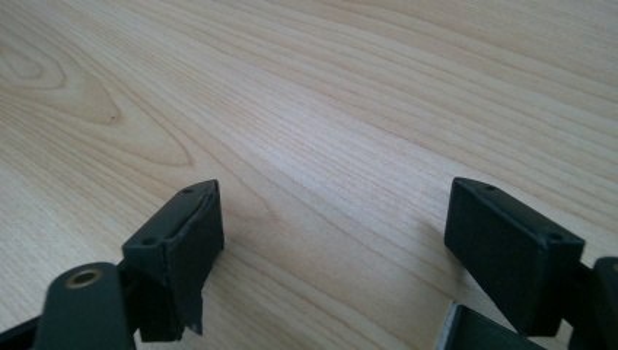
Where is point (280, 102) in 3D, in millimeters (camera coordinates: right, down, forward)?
(-12, -31, 135)

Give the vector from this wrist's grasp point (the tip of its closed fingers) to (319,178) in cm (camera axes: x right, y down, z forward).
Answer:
(-0.5, -0.5, 0.4)

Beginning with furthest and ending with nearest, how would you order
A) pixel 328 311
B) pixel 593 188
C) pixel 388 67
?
pixel 388 67 > pixel 593 188 > pixel 328 311

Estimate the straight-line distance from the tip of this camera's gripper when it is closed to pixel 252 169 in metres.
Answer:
0.031

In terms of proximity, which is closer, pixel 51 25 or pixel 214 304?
pixel 214 304

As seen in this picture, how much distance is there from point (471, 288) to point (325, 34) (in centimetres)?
12.8

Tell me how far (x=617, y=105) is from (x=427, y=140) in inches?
3.40

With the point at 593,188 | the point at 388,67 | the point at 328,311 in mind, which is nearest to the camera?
the point at 328,311

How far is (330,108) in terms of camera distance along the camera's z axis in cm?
13.4

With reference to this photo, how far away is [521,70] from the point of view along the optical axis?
145 mm

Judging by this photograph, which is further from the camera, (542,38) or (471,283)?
(542,38)

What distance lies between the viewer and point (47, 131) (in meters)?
0.127

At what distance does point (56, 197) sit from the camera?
112 millimetres

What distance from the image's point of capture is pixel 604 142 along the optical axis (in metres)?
0.125

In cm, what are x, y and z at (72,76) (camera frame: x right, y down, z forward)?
(-10.7, -4.5, 14.3)

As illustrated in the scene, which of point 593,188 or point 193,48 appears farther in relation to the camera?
point 193,48

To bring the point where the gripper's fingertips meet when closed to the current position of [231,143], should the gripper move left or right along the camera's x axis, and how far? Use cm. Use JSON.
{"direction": "left", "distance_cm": 3.9}

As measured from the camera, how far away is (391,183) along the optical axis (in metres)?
0.115

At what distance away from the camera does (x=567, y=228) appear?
107mm

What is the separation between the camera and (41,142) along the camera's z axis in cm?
12.4

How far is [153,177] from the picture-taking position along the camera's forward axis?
0.116 metres

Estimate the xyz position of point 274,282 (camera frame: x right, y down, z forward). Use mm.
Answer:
(-10, 33, 97)

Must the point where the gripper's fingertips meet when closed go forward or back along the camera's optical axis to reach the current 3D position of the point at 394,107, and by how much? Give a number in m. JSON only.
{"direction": "forward", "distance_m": 0.022}

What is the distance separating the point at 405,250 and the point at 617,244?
0.230ft

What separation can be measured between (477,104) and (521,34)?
58mm

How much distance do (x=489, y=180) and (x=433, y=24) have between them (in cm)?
9.1
